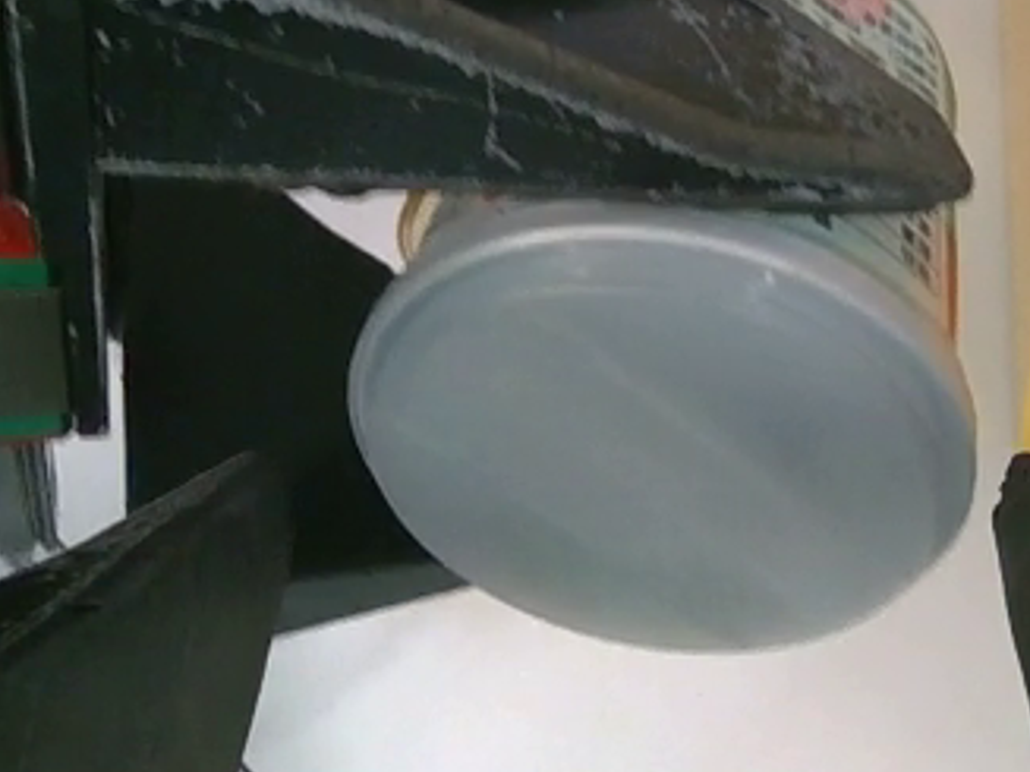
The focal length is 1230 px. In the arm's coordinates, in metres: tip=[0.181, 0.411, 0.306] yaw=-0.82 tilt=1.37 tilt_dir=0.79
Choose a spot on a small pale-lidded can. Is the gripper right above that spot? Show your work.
Small pale-lidded can: at (678, 426)
Spot straight below the gripper: (640, 478)
Gap right in the image ≈ 0.009 m
Gap up in the image ≈ -0.004 m
Image right, in the arm's axes = (cos(yaw), sin(yaw)) = (cos(-0.82), sin(-0.82)) = (0.682, -0.731)
Image up, in the arm's axes = (-sin(yaw), cos(yaw)) = (0.731, 0.682)
Move = gap right × image right + gap up × image up = 0.009 × (0.682, -0.731) + (-0.004) × (0.731, 0.682) = (0.003, -0.009) m
New position = tip + move = (0.181, 0.411) + (0.003, -0.009) = (0.184, 0.402) m
Length of the move = √(0.003² + (-0.009)²) = 0.009 m
Lined up (within 0.02 m)? 0.009 < 0.02, so yes
